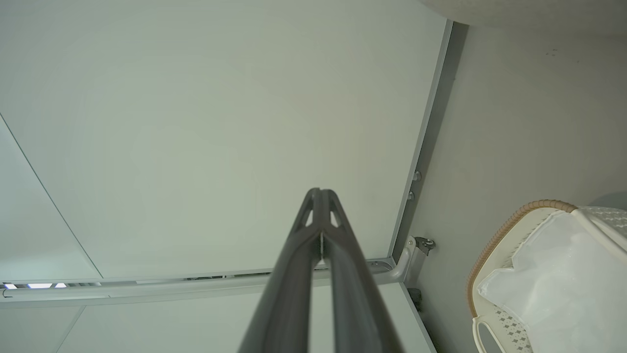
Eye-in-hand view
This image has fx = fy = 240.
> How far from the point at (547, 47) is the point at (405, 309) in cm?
81 centimetres
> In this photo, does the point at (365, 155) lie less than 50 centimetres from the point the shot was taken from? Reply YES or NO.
NO
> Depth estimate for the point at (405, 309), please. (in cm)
81 centimetres
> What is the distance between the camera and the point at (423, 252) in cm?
80 centimetres
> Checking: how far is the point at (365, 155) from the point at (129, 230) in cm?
84 centimetres
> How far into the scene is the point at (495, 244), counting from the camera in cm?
41 centimetres
